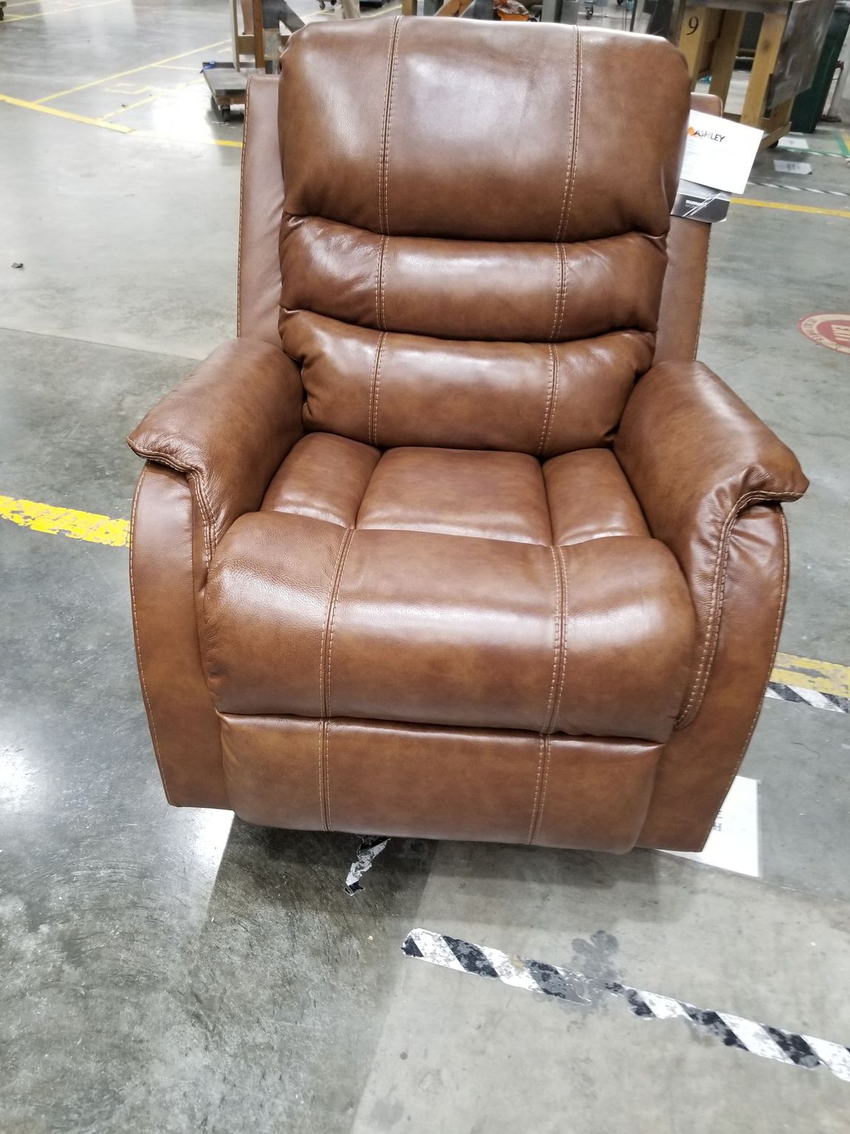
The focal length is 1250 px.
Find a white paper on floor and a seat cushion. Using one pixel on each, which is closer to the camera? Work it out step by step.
White paper on floor: pixel (733, 832), depth ≈ 168.4 cm
Seat cushion: pixel (450, 595), depth ≈ 141.6 cm
Compare the depths: 141.6 < 168.4
Answer: seat cushion
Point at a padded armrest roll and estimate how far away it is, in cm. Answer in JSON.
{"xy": [699, 481], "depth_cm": 147.3}
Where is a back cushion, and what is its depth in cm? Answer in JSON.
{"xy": [474, 228], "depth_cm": 178.7}
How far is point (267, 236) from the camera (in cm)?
184.2
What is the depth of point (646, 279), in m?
1.78
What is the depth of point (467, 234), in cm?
179.8
